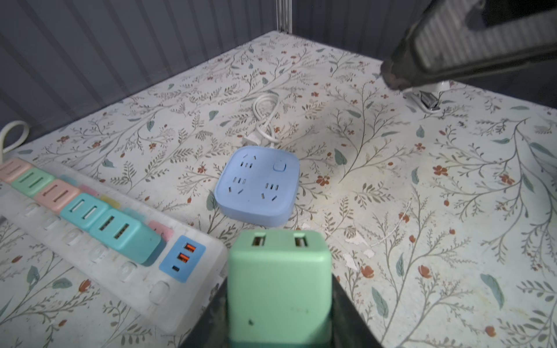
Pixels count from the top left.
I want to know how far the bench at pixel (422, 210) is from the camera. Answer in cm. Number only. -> 23.8
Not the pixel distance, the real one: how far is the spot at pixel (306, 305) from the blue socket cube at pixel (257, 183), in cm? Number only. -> 17.6
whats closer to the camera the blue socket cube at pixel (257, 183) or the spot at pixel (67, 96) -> blue socket cube at pixel (257, 183)
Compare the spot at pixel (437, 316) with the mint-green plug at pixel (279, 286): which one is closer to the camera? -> mint-green plug at pixel (279, 286)
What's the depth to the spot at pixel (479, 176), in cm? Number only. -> 26.2
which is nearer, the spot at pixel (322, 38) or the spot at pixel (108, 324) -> spot at pixel (108, 324)
